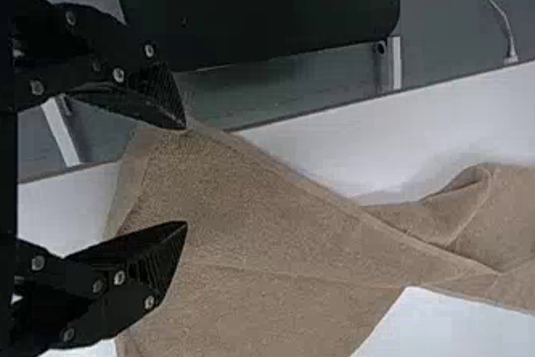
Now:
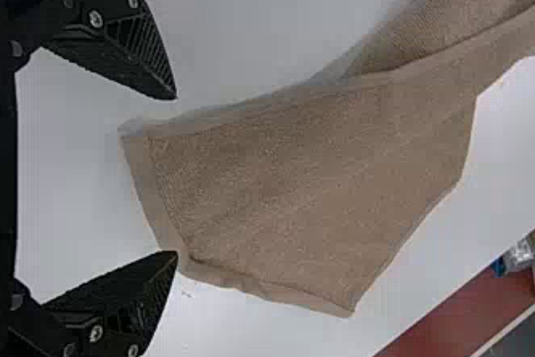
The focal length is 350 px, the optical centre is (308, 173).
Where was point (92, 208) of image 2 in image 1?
out of view
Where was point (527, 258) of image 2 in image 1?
out of view
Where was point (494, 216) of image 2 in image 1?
out of view
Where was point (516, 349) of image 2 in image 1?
out of view
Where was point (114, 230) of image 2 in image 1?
out of view
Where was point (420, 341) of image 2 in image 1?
out of view
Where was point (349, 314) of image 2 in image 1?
out of view
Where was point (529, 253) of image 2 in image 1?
out of view
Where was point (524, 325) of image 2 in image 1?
out of view
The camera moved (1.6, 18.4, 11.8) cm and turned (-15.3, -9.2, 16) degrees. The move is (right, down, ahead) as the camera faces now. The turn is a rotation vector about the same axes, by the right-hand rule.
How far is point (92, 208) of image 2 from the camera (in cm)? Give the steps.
Same point in image 1: out of view, so can't triangulate
Depth ~ 23.9 cm
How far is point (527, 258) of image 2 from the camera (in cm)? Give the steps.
Same point in image 1: out of view, so can't triangulate
Depth ~ 190.9 cm
